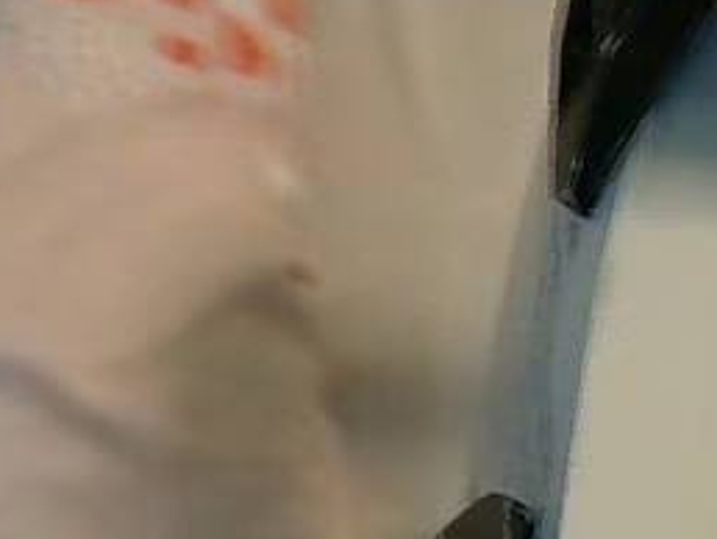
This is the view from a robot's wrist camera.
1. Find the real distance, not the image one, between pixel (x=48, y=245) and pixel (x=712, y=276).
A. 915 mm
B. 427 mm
B
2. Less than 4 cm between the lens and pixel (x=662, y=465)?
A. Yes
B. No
B
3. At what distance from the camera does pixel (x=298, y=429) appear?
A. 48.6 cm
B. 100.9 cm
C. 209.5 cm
A
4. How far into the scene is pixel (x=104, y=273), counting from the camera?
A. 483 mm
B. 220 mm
A
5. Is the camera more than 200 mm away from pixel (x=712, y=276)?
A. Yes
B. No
B
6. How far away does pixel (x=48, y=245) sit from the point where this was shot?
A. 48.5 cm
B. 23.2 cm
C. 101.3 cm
A
